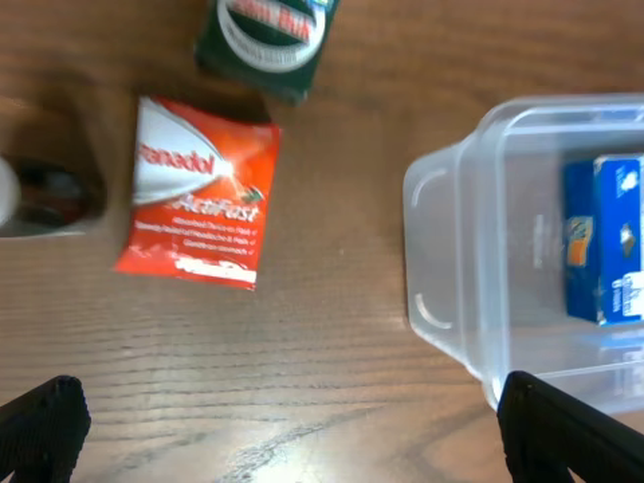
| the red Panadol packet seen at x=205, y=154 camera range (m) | 0.209 |
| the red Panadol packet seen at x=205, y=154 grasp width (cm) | 6.3 |
